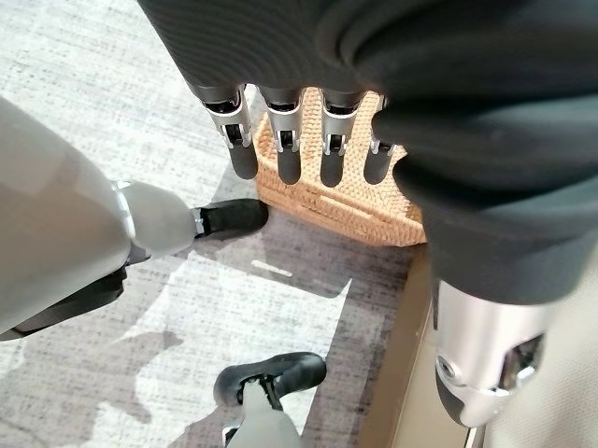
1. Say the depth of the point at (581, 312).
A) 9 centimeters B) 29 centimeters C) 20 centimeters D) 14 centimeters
B) 29 centimeters
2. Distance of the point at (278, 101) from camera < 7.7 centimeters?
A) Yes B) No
B) No
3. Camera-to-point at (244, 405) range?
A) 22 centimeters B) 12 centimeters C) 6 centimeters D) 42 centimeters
D) 42 centimeters
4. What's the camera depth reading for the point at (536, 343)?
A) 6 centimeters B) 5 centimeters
A) 6 centimeters
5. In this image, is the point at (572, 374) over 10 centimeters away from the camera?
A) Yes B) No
A) Yes
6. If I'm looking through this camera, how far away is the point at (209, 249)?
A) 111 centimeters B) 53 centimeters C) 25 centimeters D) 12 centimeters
B) 53 centimeters
